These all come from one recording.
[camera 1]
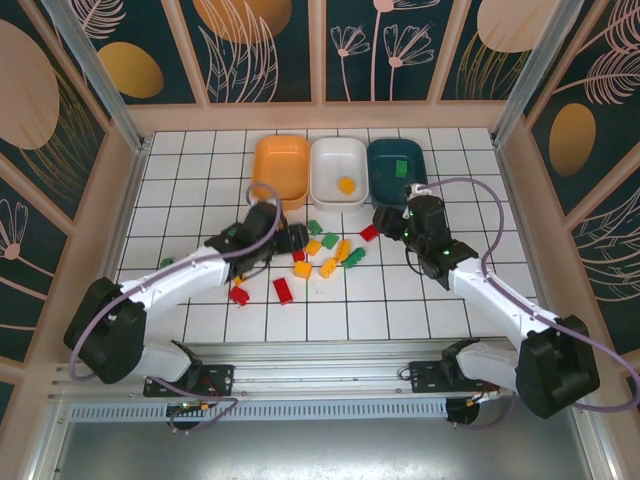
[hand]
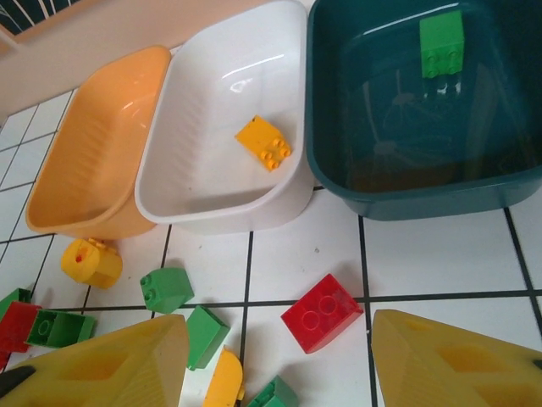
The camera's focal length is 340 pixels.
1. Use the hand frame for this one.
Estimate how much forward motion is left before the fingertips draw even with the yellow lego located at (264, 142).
Roughly 23.1 cm.
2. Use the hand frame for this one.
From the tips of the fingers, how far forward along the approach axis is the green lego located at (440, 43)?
Roughly 23.5 cm.
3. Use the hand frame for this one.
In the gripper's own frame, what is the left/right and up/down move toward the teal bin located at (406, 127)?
Right by 11.4 cm, up by 0.6 cm.
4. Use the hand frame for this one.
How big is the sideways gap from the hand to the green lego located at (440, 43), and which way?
Right by 13.6 cm.
